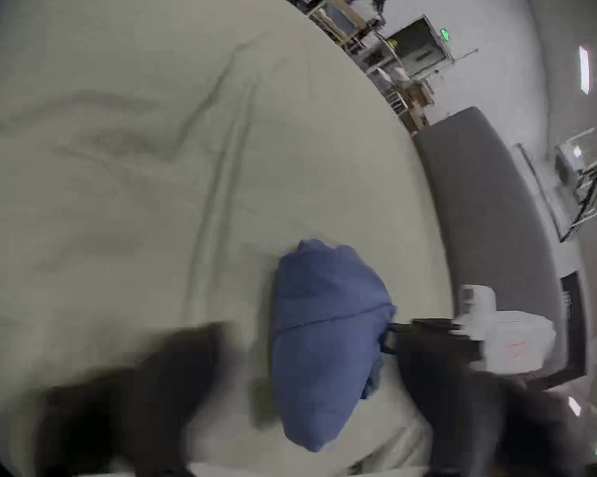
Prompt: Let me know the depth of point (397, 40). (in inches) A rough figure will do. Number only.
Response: 157

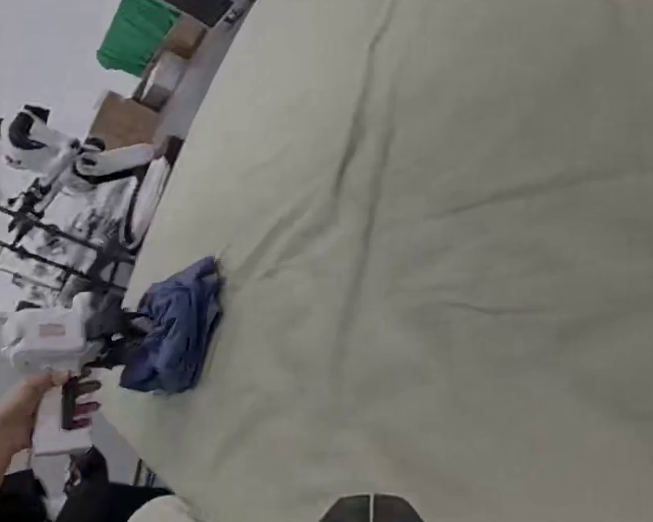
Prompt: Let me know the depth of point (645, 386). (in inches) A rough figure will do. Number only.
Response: 7

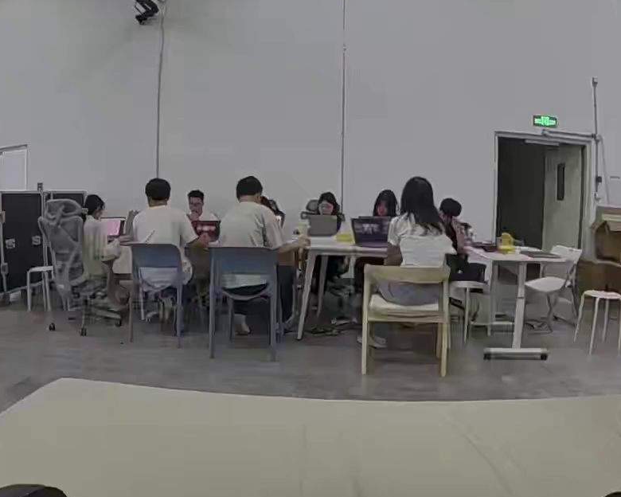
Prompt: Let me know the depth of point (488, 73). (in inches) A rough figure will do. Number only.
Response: 224

